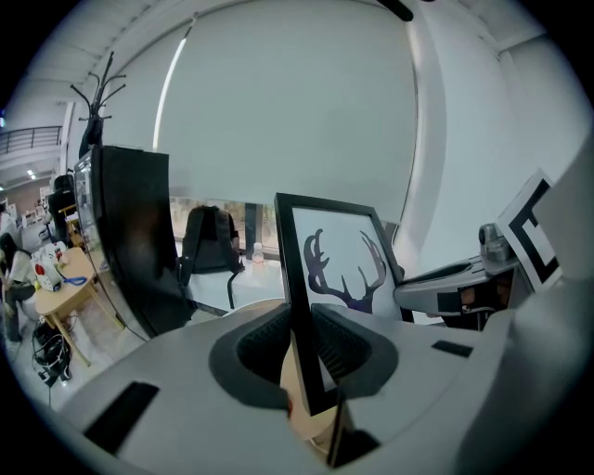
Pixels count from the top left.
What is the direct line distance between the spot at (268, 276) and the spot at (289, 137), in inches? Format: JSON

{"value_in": 28.8}

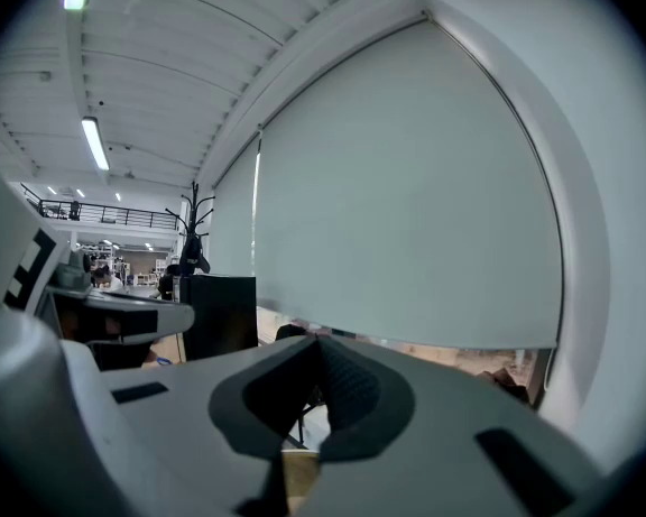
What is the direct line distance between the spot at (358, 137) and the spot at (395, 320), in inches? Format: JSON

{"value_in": 34.1}

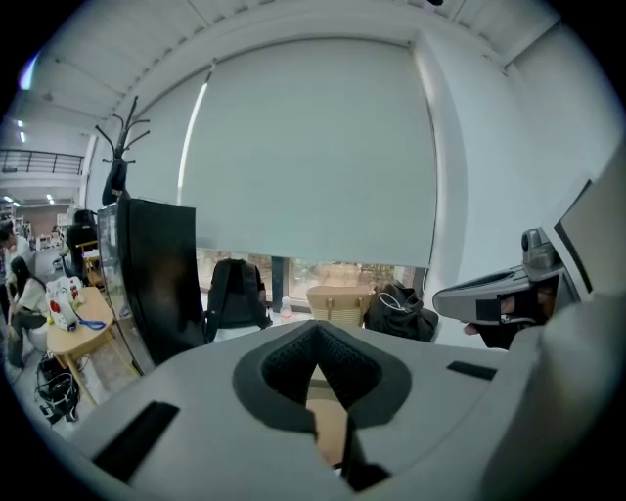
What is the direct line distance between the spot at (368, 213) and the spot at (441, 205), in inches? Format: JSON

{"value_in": 17.7}

